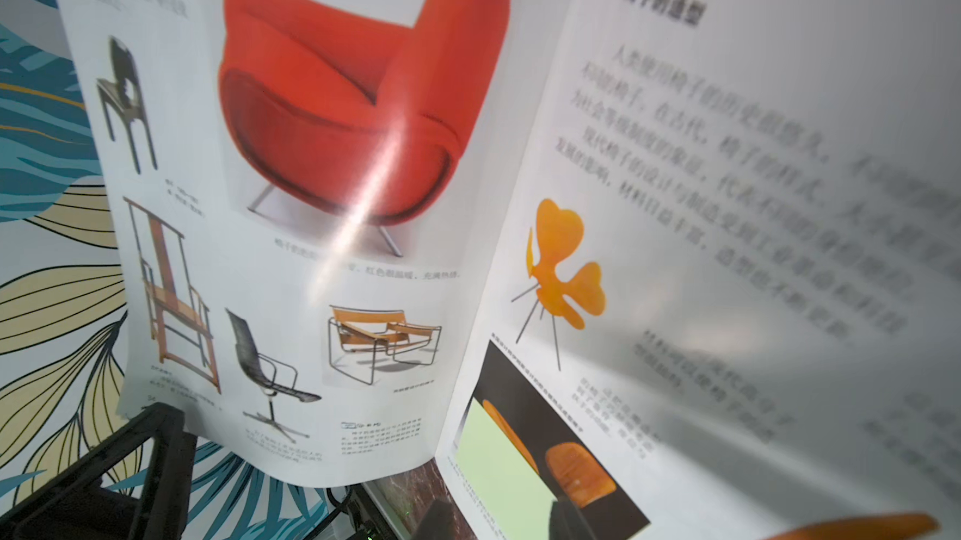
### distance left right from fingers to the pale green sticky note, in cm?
0.7 centimeters right

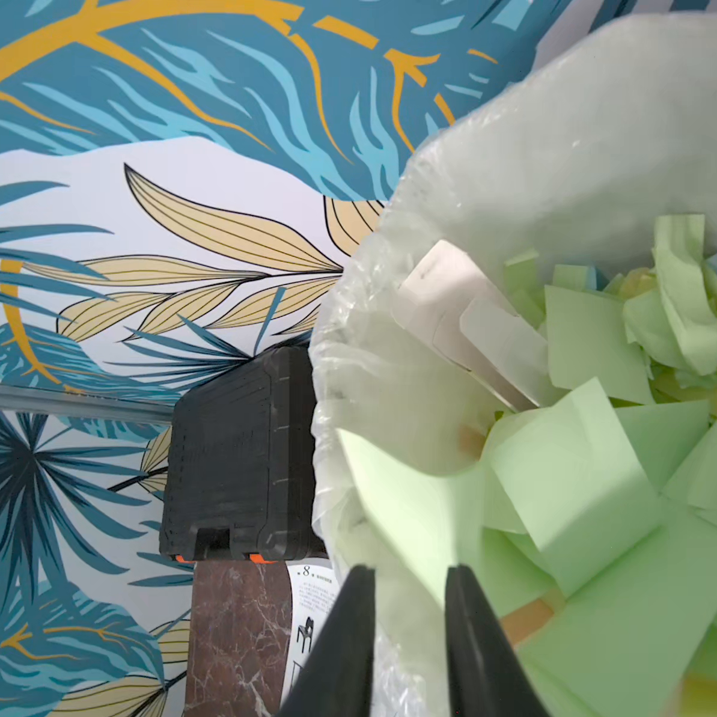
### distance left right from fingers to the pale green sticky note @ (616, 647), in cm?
6.7 centimeters right

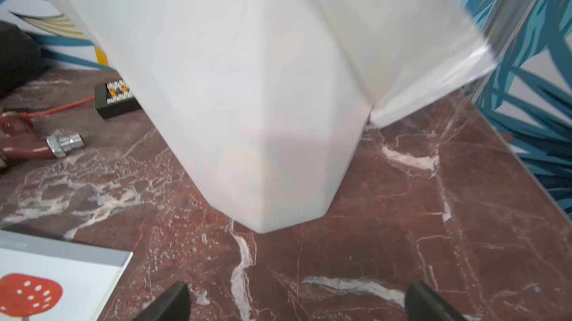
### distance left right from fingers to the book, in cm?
19.9 centimeters left

